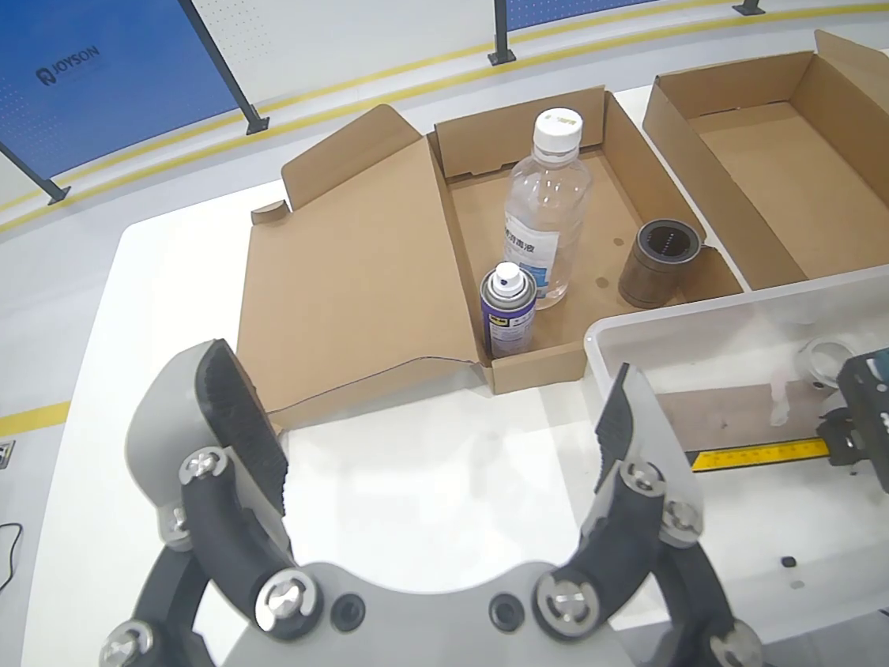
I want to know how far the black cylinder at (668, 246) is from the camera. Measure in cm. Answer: about 33.2cm
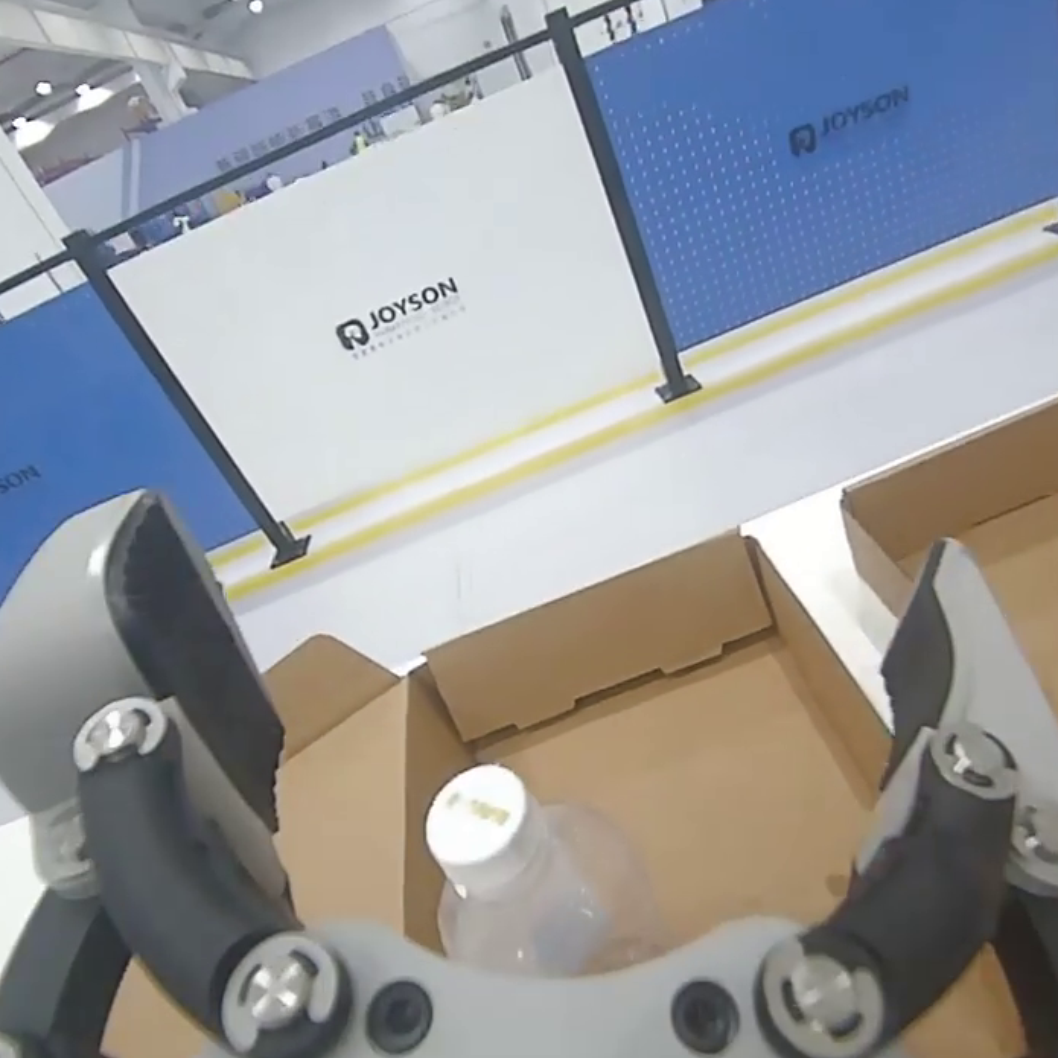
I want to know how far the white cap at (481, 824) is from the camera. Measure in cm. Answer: about 19.2cm
